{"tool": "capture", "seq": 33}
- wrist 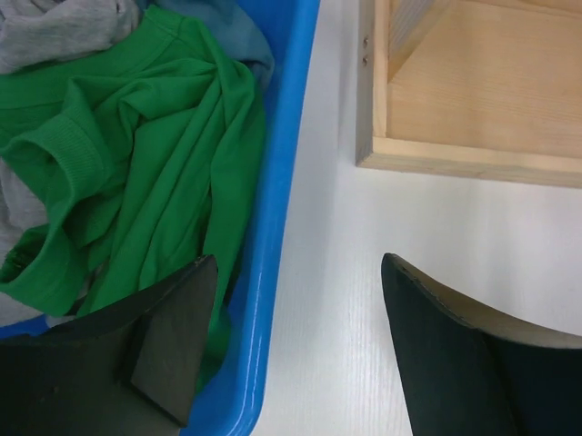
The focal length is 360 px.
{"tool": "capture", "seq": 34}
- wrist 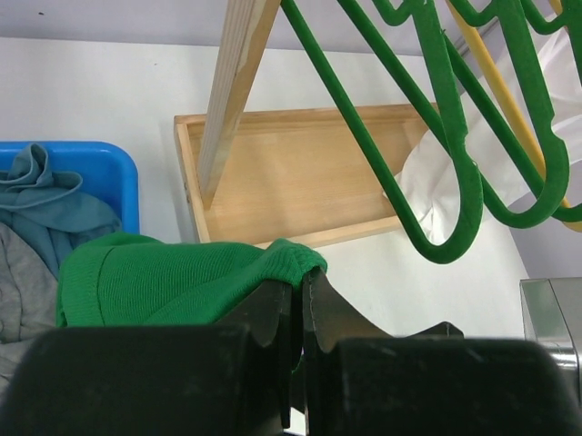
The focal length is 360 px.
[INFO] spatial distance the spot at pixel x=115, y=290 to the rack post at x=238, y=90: 20 centimeters
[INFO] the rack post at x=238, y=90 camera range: 29 centimeters
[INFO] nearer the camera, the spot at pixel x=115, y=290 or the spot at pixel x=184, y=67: The spot at pixel x=115, y=290
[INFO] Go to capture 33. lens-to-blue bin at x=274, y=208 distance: 23 centimeters
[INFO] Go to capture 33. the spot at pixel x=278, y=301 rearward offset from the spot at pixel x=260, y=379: 13 centimeters
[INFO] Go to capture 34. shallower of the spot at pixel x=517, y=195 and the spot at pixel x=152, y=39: The spot at pixel x=517, y=195
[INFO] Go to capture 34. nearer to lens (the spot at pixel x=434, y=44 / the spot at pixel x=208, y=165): The spot at pixel x=434, y=44
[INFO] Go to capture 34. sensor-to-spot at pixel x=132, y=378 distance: 3 centimeters
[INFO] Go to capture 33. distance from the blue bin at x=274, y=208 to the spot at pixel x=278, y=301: 14 centimeters
